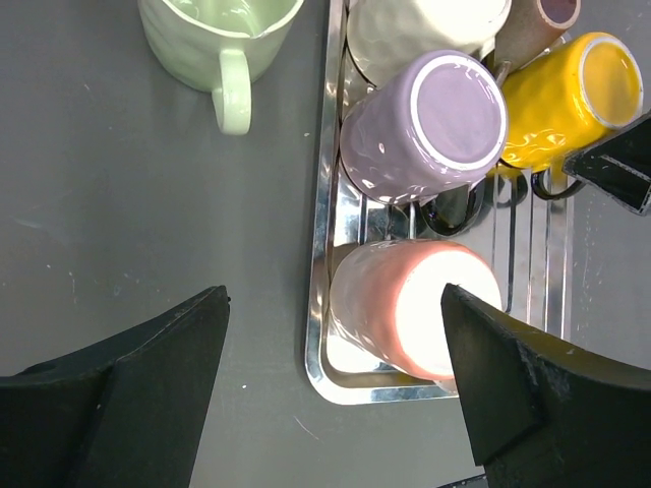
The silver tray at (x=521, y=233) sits 0.280 m from the gripper's fingertips.
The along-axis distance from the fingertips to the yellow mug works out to 0.180 m.
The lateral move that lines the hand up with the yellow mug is 0.173 m right.
